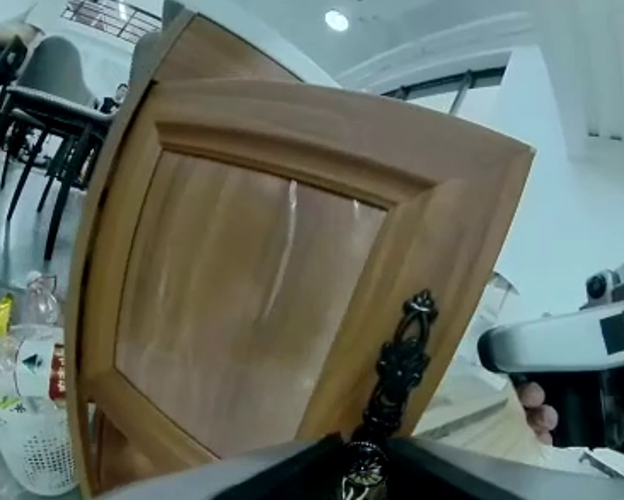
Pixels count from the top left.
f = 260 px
The camera is separated from the spot at x=573, y=205 by 1.75 m.
The distance between the lens and the spot at x=534, y=139 is 2.31 m.
From the camera's viewpoint, the closer of the spot at x=580, y=198 and the spot at x=572, y=330 is the spot at x=572, y=330.
The camera sees the spot at x=495, y=101 at a depth of 2.94 m.
Depth-wise, of the spot at x=558, y=103 and the spot at x=565, y=214, the nearer is the spot at x=558, y=103.
The segment joining the spot at x=573, y=205 and the spot at x=495, y=101 has a length of 2.04 m.
